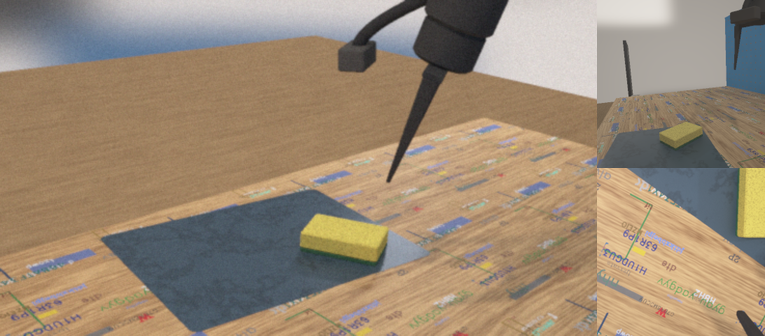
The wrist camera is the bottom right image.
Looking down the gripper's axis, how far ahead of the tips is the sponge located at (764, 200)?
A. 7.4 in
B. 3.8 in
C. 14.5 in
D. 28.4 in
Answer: A
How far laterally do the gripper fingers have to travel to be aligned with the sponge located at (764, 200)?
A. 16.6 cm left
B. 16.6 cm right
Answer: B
